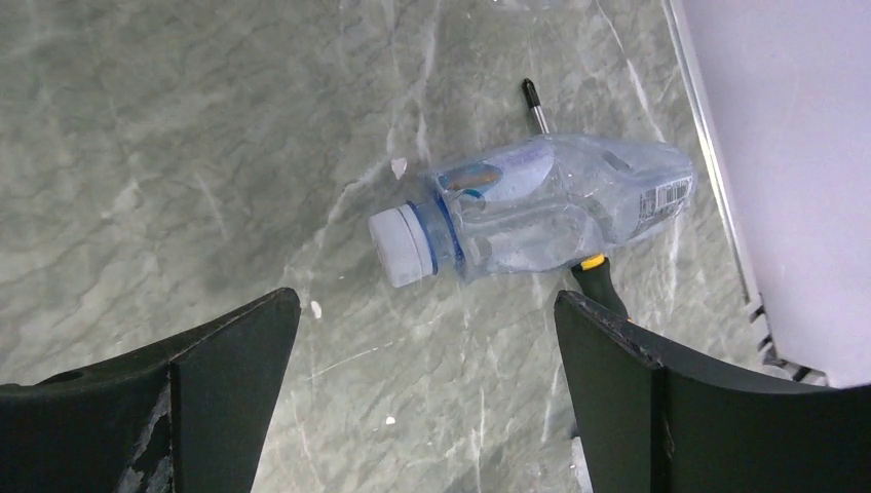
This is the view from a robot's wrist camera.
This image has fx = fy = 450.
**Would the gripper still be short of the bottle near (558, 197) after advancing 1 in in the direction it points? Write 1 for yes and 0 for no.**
1

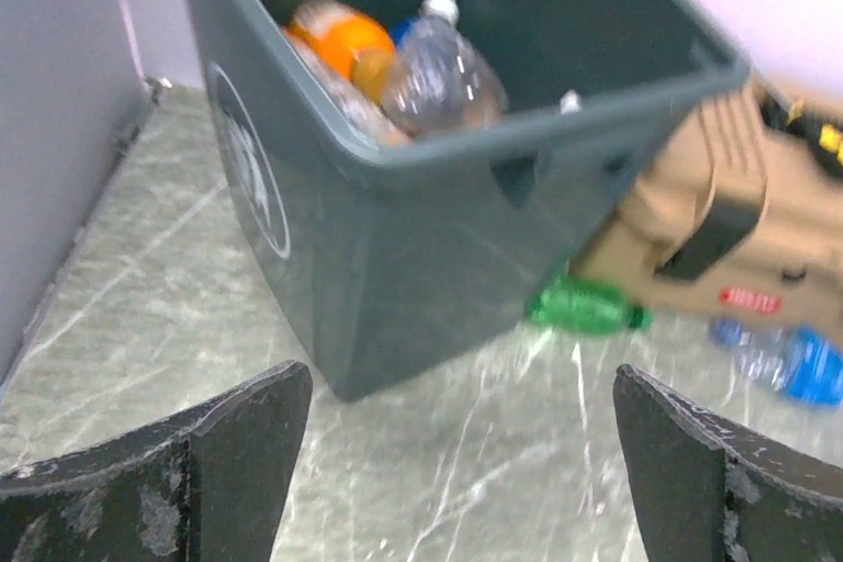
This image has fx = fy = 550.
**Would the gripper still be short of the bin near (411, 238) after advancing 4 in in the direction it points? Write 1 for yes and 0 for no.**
1

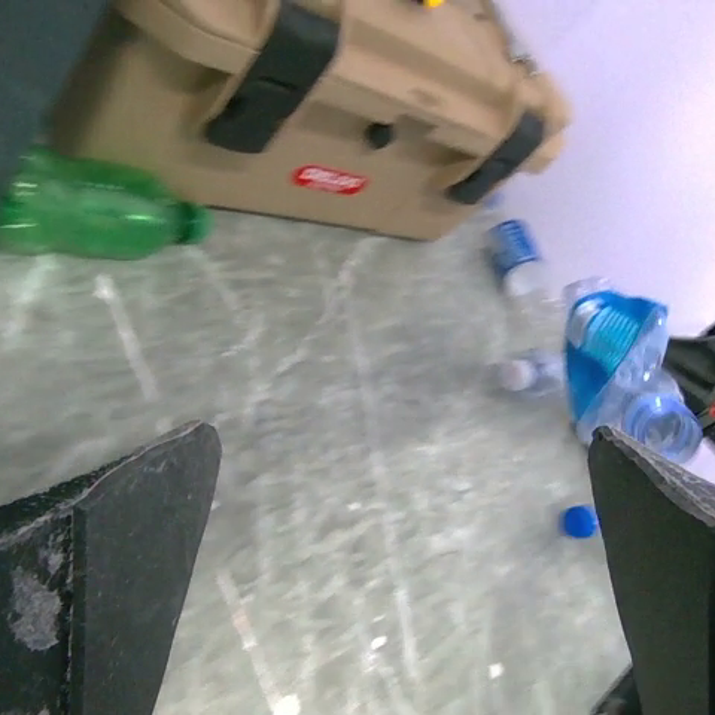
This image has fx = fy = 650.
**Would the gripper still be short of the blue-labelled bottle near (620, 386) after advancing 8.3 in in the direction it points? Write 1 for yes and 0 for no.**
0

